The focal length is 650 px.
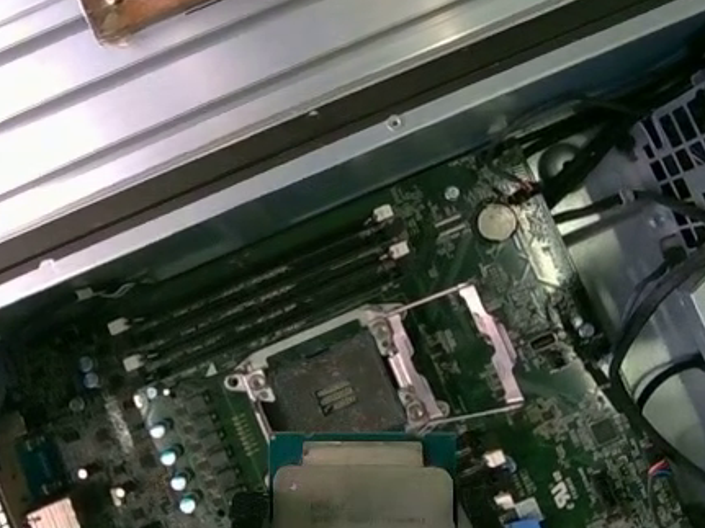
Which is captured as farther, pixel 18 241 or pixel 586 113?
pixel 586 113

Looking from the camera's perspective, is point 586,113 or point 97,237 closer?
point 97,237

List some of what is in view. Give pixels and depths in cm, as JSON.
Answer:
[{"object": "motherboard", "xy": [574, 476], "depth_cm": 34.1}]

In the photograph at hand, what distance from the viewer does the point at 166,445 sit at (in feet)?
1.101

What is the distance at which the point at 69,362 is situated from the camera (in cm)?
33.7

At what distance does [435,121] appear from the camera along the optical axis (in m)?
0.200

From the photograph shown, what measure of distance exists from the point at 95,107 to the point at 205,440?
20.0cm

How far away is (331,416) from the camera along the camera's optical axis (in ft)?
1.105

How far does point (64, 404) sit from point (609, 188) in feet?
1.050

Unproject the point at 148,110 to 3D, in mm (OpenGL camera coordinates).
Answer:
(-118, 89, -370)

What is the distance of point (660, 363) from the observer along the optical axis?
14.18 inches

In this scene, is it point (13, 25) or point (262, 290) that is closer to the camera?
point (262, 290)

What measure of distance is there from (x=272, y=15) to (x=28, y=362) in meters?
0.237

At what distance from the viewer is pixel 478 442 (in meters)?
0.333

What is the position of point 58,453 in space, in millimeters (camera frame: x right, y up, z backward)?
(-155, -100, -333)

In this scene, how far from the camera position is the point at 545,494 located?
0.340 m

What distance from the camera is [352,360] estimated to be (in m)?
0.339

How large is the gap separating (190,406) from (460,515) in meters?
0.215
